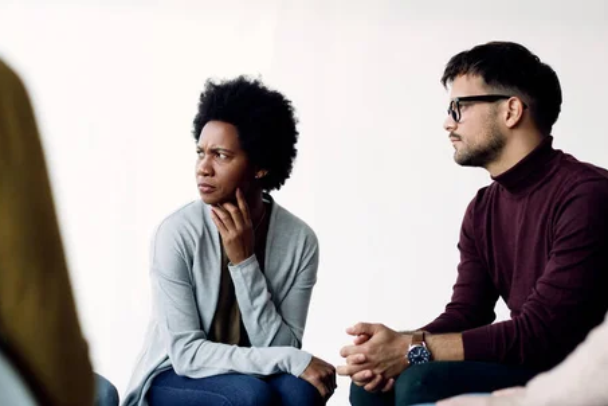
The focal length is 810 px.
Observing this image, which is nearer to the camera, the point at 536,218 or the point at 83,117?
the point at 536,218

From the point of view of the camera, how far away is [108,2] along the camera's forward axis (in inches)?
154

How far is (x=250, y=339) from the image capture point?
2.16m

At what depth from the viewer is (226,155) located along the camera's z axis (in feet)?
7.48

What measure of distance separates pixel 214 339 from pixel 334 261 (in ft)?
5.79

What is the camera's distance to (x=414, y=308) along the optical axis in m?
3.94

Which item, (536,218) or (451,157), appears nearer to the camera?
(536,218)

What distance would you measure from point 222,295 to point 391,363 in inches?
21.7

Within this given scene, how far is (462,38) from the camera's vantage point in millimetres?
4019

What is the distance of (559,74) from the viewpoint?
4.06 m

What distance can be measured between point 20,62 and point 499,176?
2625 mm

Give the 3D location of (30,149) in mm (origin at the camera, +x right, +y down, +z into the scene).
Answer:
(-277, -54, 838)

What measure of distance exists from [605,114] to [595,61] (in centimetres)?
28

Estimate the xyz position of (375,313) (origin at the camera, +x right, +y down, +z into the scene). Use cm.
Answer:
(34, 53, 392)

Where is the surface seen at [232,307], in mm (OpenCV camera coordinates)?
(-193, 283, 2228)

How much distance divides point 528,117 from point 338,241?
188 cm

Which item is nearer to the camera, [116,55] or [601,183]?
[601,183]

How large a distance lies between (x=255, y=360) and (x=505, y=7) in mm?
2722

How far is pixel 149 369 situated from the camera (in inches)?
82.3

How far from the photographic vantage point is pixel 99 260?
387 centimetres

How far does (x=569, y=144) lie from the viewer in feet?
13.3
